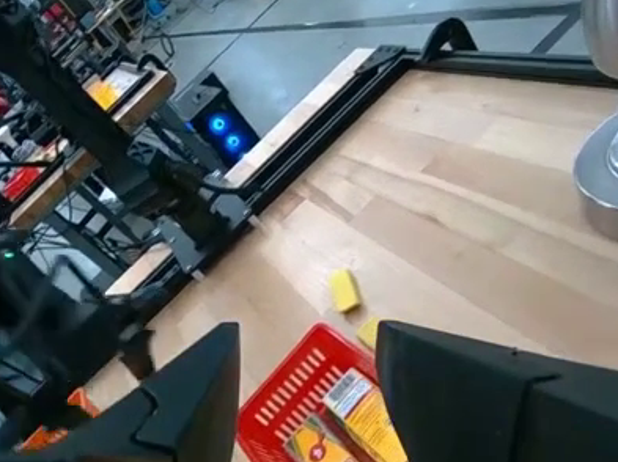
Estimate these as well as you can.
- How far left or right of the fingertips is the yellow block located at <340, 282>?
- 2.4 in to the right
- To point the jaws dead-on at the yellow crayon box located at <354, 401>, how much should they move horizontally and vertically in the gripper frame?
- 2.2 in to the right and 7.1 in down
- How far is the yellow crayon box located at <354, 401> in front of your fingers, counting only the gripper's forward direction?
- 8.9 in
- What horizontal-and-vertical displacement aligns the gripper with the red tray located at <323, 355>?
- 1.4 in to the right and 6.6 in down
